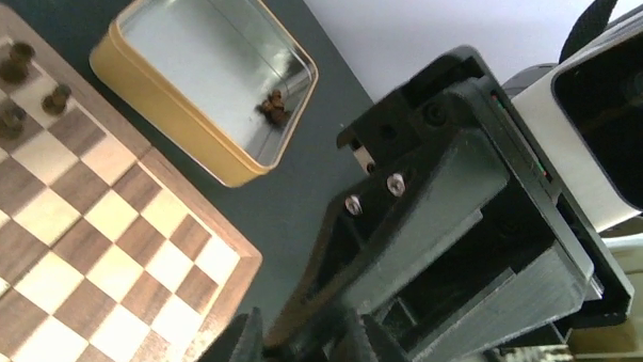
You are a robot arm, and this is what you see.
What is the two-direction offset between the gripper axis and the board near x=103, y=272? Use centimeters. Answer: 14cm left and 11cm down
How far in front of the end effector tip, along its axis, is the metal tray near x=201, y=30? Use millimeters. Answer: roughly 415mm
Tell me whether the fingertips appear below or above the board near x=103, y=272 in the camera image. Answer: below
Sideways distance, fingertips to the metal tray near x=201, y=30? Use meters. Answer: 0.12m left
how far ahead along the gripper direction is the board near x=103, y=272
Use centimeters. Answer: roughly 16cm
